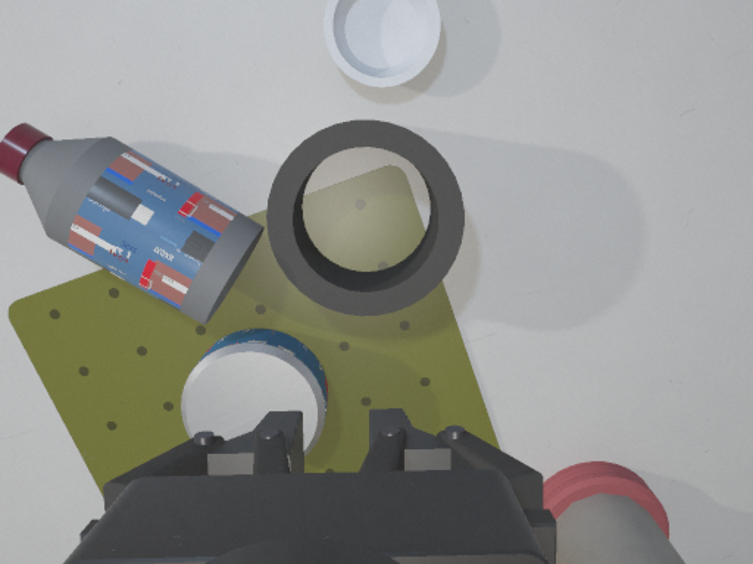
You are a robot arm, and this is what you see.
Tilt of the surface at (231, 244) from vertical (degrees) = 48
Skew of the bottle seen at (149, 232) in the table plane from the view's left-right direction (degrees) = 32
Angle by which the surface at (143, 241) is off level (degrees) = 3
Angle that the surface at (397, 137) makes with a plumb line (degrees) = 90
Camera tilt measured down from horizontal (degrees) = 76
